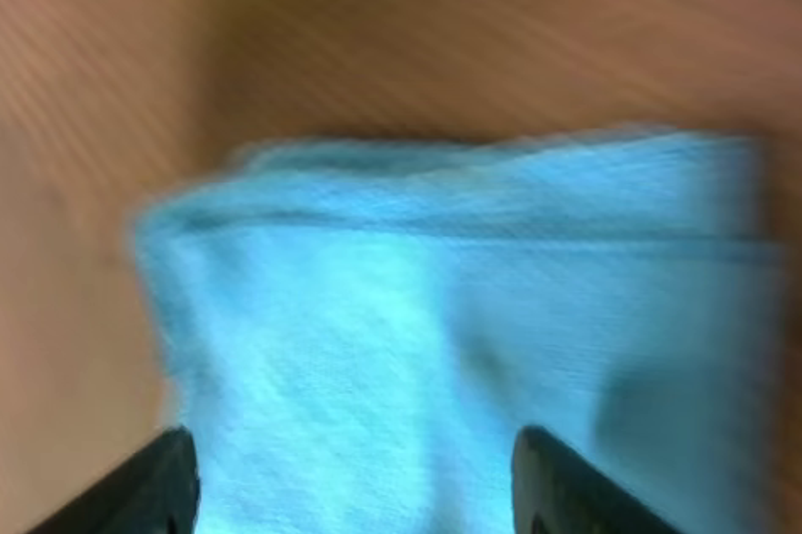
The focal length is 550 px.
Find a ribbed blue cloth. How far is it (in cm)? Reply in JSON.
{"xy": [422, 296], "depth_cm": 15.3}
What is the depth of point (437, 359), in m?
0.15
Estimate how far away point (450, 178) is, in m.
0.15
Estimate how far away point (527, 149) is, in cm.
15.3
